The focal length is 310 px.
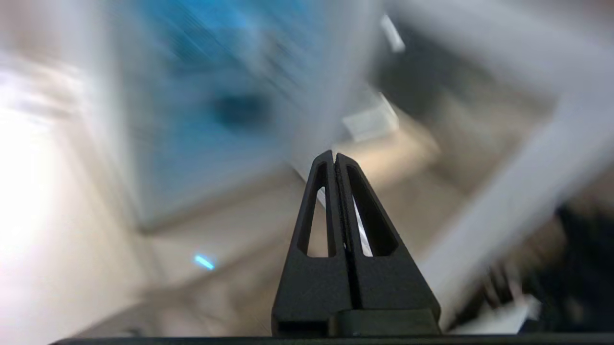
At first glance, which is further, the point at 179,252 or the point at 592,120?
the point at 179,252

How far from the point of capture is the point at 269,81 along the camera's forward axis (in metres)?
0.642

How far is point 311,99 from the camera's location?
0.593 meters

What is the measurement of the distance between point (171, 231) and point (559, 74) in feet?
1.920

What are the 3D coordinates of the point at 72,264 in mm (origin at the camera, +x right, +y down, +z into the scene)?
(-370, 137, 487)

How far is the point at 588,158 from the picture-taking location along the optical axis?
27.4 cm

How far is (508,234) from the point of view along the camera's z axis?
34.6 cm

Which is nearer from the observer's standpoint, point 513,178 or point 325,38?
point 513,178

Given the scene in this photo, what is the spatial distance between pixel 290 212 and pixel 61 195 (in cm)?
43.1

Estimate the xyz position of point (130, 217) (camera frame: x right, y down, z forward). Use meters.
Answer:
(-0.321, 0.074, 0.563)

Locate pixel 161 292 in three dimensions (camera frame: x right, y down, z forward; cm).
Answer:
(-23.1, 18.2, 49.1)

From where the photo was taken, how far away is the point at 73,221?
0.541 metres

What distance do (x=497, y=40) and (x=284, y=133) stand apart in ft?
1.485

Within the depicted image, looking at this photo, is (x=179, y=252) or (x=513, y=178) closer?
(x=513, y=178)

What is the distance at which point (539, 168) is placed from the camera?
30.5 centimetres

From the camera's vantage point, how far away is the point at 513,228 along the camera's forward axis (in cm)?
34.0

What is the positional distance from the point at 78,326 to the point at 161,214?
8.28 inches

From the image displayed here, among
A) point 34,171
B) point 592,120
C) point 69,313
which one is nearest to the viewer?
point 592,120

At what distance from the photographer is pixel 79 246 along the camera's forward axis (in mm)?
510

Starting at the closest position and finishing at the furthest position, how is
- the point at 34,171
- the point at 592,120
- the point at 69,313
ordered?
the point at 592,120, the point at 69,313, the point at 34,171

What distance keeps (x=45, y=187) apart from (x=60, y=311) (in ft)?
0.854

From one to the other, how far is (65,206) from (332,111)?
51.1 centimetres

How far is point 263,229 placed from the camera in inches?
24.65
